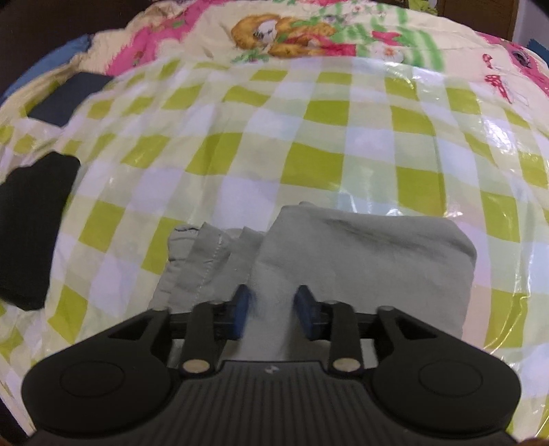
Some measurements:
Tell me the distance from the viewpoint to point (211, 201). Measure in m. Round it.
0.24 m

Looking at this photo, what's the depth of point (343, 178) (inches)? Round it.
9 in

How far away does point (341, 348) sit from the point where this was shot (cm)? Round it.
6 cm

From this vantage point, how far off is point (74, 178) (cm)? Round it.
30 cm

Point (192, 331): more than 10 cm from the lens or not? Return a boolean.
False

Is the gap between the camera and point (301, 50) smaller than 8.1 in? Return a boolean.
False

